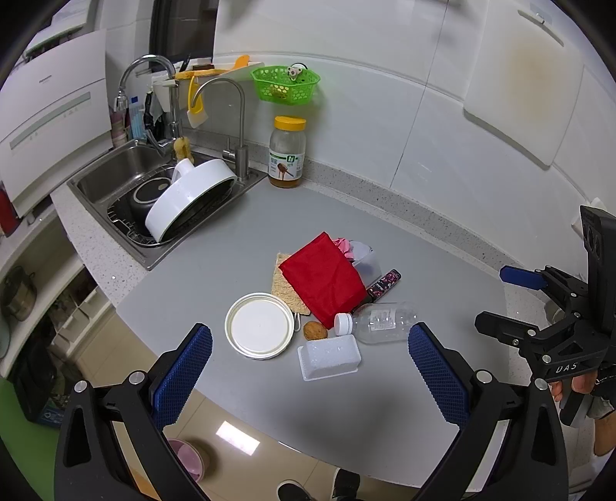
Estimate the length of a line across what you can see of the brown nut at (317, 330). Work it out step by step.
Actual size ≈ 3.6 cm
Endpoints: (302, 330), (327, 330)
Size in the image = 327 - 302 = 25 px
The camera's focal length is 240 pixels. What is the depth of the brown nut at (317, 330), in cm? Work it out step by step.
Distance = focal length * actual size / size in the image = 240 * 3.6 / 25 = 34.6 cm
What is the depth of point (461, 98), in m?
0.320
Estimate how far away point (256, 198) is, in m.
0.533
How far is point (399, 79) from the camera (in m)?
0.357
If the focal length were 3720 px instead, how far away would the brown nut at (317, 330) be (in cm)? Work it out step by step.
Distance = focal length * actual size / size in the image = 3720 * 3.6 / 25 = 535.7 cm
